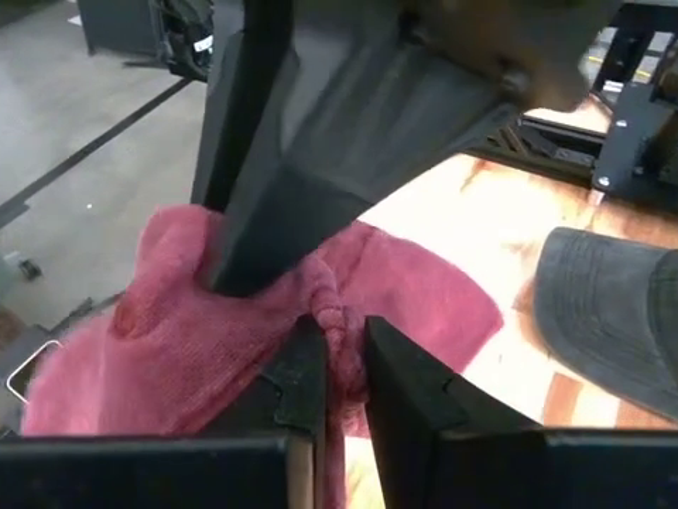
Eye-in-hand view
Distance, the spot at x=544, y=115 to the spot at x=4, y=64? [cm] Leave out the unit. 332.8
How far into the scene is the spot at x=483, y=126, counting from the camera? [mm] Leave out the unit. 98
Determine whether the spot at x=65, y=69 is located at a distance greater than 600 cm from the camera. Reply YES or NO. NO
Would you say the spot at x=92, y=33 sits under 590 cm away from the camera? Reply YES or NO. YES
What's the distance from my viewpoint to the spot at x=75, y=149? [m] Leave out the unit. 2.066
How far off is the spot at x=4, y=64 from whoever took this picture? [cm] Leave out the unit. 269.5
